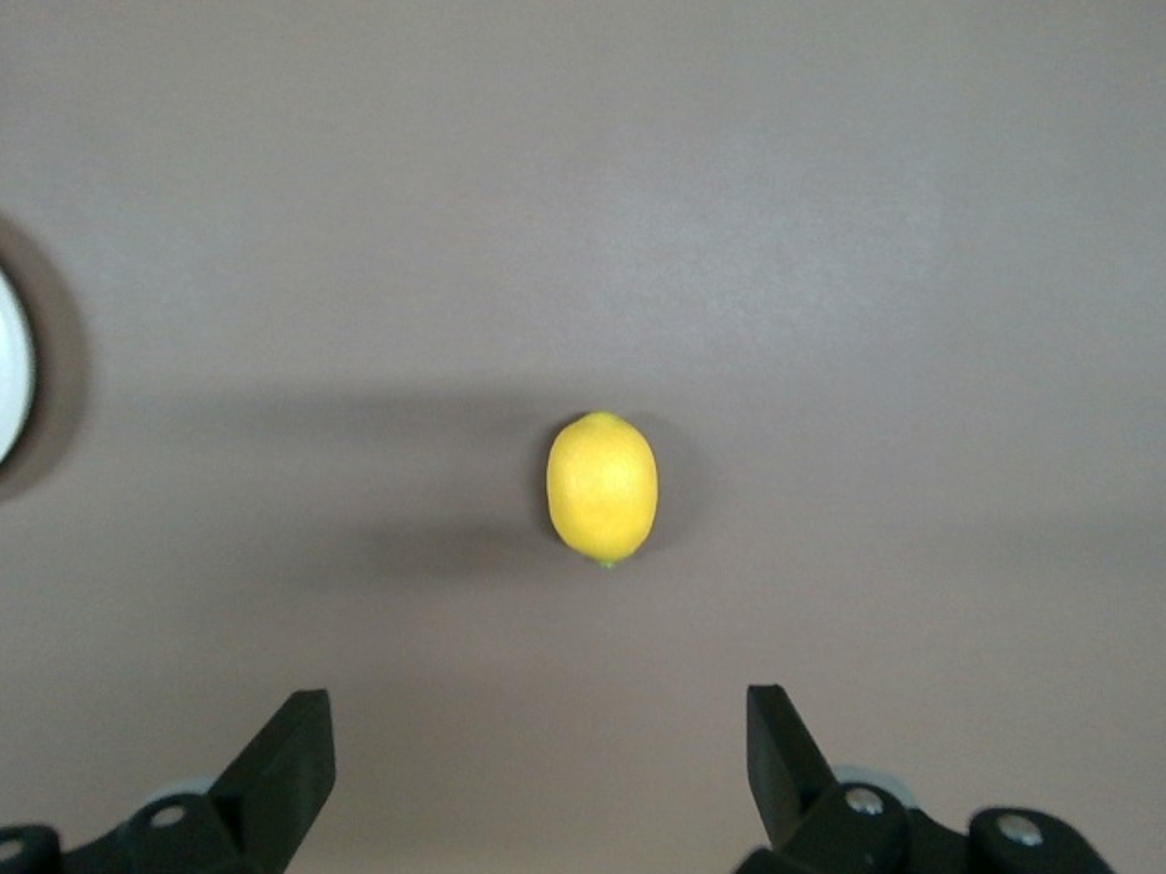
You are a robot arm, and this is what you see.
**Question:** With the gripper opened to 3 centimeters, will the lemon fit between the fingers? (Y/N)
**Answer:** N

